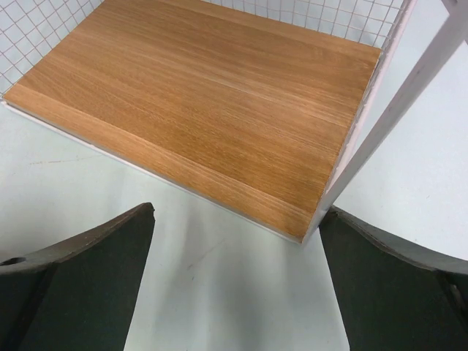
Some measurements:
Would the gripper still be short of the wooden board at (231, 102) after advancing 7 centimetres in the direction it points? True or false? true
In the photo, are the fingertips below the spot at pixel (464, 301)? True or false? false
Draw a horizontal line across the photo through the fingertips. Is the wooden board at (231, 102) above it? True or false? true
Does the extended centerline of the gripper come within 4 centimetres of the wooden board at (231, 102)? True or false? true
